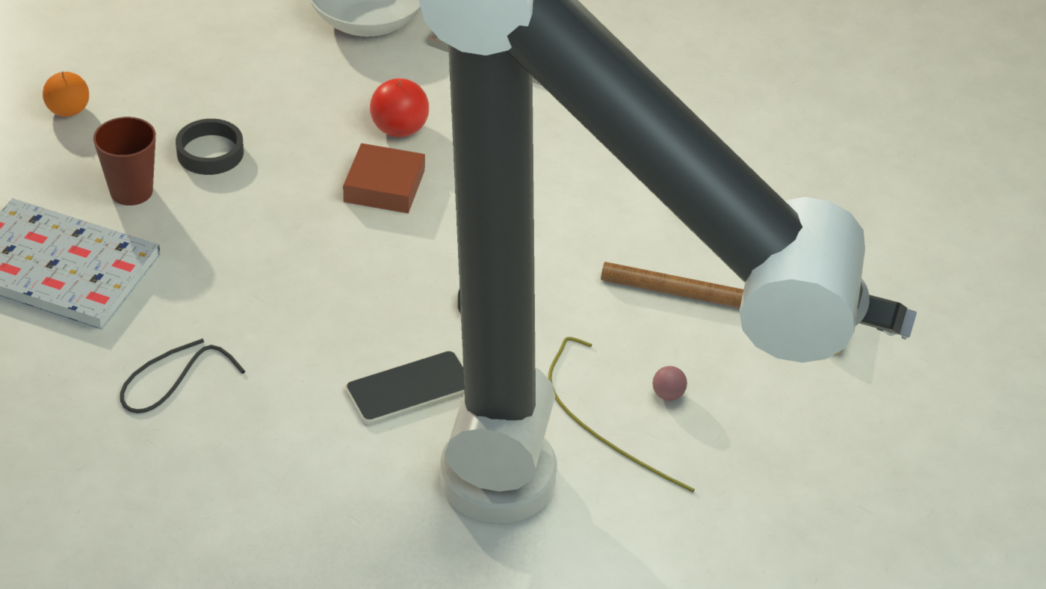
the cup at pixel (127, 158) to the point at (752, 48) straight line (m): 1.0
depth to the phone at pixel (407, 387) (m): 2.4
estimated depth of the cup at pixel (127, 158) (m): 2.6
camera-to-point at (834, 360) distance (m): 2.5
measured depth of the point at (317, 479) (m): 2.3
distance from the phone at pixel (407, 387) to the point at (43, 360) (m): 0.5
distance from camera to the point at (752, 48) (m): 3.0
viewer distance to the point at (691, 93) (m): 2.9
